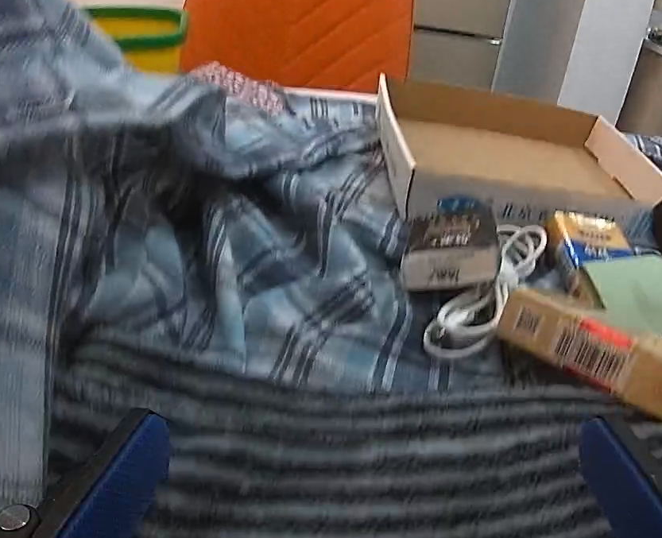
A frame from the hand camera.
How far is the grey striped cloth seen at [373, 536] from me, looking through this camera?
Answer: 11.8 cm
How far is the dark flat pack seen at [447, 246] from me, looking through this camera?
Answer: 23.0 cm
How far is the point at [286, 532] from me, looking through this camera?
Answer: 11.5 cm
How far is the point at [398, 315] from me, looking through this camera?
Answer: 22.4 cm
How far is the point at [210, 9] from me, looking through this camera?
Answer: 66.0 cm
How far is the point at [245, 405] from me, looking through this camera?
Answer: 15.5 cm
